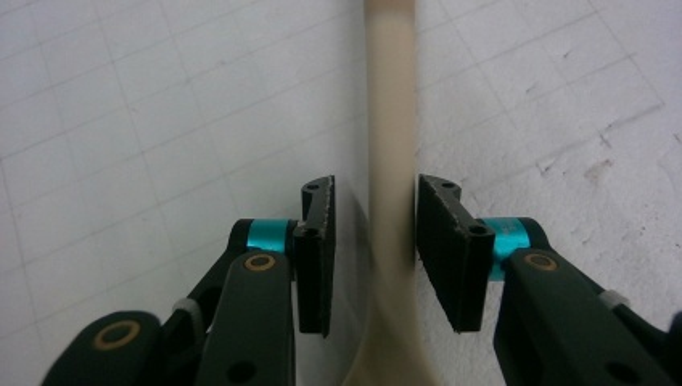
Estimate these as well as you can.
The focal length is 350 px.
> Tell me the distance from the viewpoint to the spoon @ x=390, y=121. Answer in millimetres.
~103 millimeters
> i need the depth for pixel x=481, y=361
Answer in millimetres.
~101 millimeters
> What's the distance between pixel x=573, y=187 and the spoon @ x=390, y=121, in millimetres?
~63 millimeters
